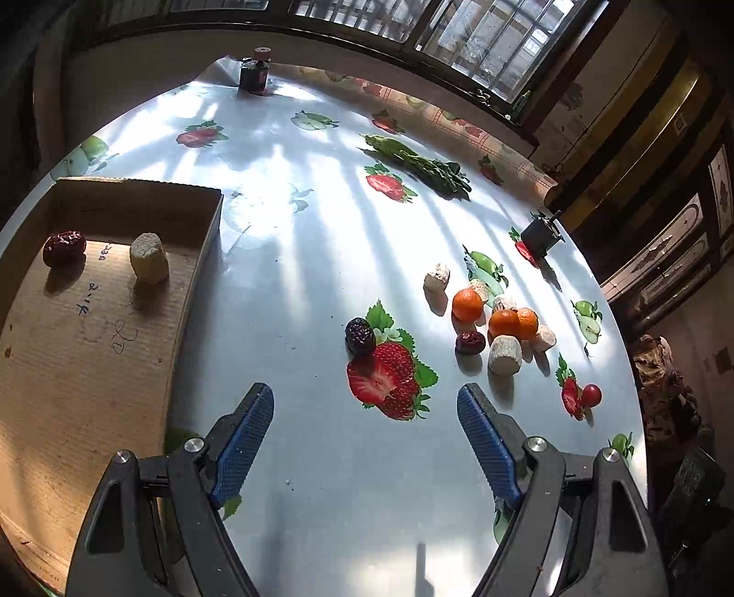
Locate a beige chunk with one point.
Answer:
[148,263]

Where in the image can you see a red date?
(63,248)

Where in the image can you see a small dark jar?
[254,75]

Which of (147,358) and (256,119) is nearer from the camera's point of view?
(147,358)

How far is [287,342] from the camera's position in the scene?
0.184 metres

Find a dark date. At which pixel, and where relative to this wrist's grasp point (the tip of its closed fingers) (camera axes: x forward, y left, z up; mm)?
(359, 337), offset (60, 4, 16)

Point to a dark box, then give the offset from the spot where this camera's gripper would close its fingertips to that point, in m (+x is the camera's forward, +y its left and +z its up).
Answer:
(540, 236), offset (0.274, -0.298, 0.159)

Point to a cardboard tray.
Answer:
(92, 363)

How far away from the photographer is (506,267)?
355mm

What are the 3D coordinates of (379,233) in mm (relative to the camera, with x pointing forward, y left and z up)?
(281, -14, 78)

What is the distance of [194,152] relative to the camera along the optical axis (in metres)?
0.250

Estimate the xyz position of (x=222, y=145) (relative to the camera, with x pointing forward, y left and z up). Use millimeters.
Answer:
(272, 178, 202)

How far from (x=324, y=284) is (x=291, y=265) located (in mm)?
31

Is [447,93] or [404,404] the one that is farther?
[447,93]

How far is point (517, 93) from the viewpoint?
927 millimetres

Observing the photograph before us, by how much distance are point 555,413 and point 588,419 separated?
0.093 meters

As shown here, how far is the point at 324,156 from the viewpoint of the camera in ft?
1.079

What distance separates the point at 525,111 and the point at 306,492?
1534 millimetres

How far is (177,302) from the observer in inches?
6.44

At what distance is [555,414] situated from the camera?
24.7 centimetres

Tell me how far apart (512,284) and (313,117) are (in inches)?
16.30

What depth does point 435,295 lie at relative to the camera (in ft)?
0.863

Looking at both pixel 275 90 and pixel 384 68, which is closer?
pixel 275 90
